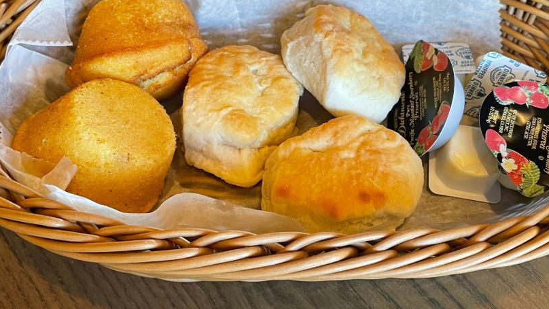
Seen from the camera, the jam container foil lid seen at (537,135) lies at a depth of thirteen inches.
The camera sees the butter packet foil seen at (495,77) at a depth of fourteen inches.
